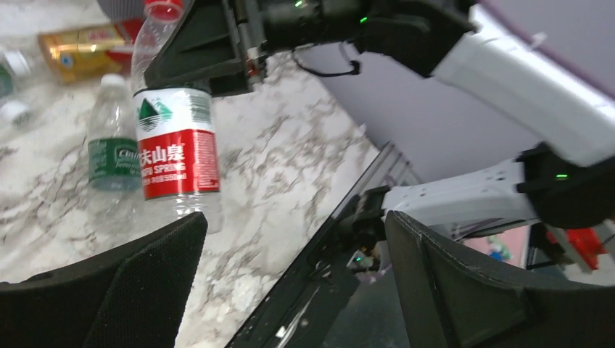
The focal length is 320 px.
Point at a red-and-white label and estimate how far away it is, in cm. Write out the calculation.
Position in the image: (178, 155)
Edge pixels: (171, 88), (182, 193)
Size in pixels = √((182 - 171)² + (193 - 88)²) = 106 px
True size ≈ 8.5 cm
Distance = focal length · true size / size in pixels = 320 · 8.5 / 106 = 25.7 cm
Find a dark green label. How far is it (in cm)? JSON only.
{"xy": [112, 151], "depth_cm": 39.7}
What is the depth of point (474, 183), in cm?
41.5
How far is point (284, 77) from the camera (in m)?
0.703
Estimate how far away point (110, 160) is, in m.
0.392
